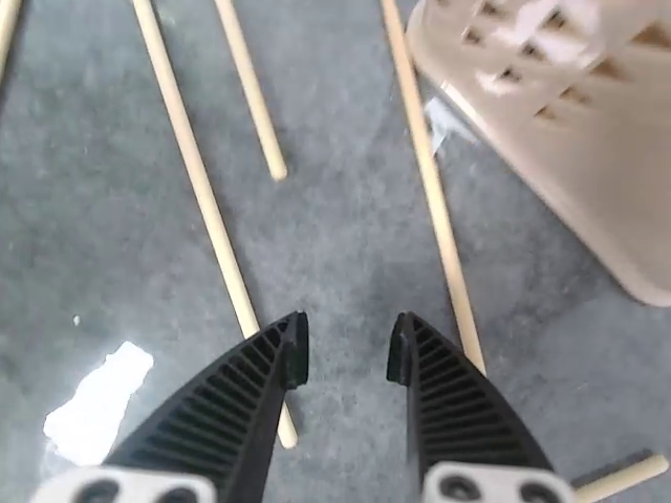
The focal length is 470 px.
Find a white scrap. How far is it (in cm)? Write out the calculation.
Location: (100, 405)
Endpoints: (59, 454), (152, 358)
Size in pixels = √((152 − 59)² + (454 − 358)²) = 134 px
Physical size ≈ 4.7 cm
Depth = focal length × physical size ÷ size in pixels = 470 × 4.7 ÷ 134 = 16.5 cm
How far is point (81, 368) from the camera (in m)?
0.170
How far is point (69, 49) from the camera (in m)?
0.176
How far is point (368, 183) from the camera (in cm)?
17.6
